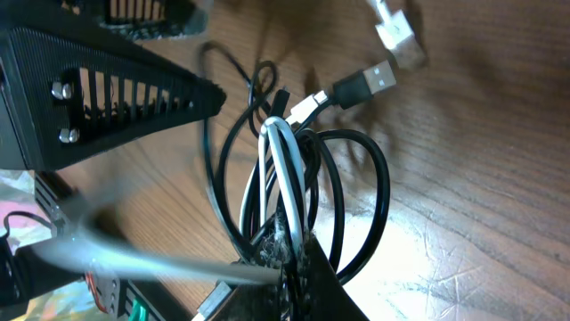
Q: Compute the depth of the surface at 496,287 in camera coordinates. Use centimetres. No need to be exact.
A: Approximately 14 centimetres.
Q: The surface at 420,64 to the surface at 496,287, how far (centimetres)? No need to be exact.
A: Approximately 12 centimetres.
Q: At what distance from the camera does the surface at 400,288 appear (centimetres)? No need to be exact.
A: Approximately 17 centimetres.
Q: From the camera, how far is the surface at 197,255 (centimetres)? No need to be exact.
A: Approximately 28 centimetres.
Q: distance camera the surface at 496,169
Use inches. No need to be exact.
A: Approximately 5 inches.
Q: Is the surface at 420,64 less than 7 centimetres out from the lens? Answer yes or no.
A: No.
